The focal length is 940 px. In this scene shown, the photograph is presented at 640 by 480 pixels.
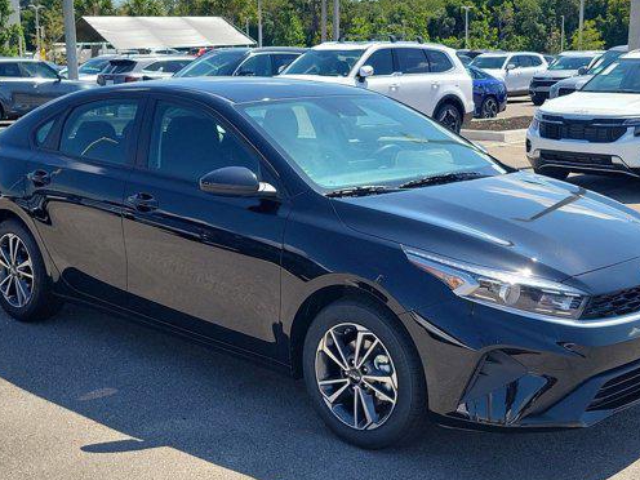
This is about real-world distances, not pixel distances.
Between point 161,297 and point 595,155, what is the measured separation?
283 inches

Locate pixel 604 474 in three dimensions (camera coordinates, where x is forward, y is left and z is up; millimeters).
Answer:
(4100, -1241, -1022)

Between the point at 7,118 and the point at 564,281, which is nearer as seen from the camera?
the point at 564,281

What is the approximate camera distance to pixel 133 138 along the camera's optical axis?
17.9 feet

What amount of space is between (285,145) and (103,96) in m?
1.54

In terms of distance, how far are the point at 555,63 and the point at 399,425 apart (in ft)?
88.5

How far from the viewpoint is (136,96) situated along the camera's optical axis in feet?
18.1

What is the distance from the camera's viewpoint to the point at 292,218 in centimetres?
453

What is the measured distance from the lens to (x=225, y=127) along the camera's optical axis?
5.00 meters

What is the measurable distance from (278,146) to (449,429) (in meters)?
1.64

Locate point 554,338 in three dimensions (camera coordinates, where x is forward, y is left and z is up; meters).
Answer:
(3.83, -0.95, -0.40)

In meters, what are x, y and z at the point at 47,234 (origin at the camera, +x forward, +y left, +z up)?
(5.92, 1.72, 0.04)

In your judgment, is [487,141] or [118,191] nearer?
[118,191]

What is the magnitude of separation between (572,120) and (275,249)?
7532 millimetres

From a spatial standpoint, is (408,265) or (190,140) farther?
(190,140)

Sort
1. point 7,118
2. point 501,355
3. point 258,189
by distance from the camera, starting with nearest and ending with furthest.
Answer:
point 501,355 → point 258,189 → point 7,118

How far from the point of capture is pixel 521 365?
3.86 meters

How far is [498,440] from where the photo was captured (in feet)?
14.7

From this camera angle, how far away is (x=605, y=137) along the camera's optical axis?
11.0m

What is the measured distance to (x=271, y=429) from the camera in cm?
461

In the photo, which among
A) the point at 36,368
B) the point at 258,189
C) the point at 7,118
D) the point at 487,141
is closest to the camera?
the point at 258,189

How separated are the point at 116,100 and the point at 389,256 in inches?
92.1

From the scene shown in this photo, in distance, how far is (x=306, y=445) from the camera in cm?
441
